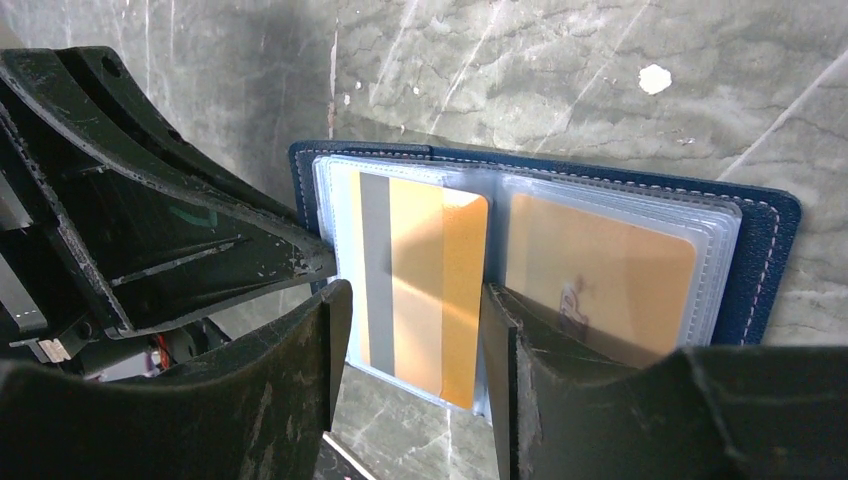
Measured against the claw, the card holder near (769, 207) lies right.
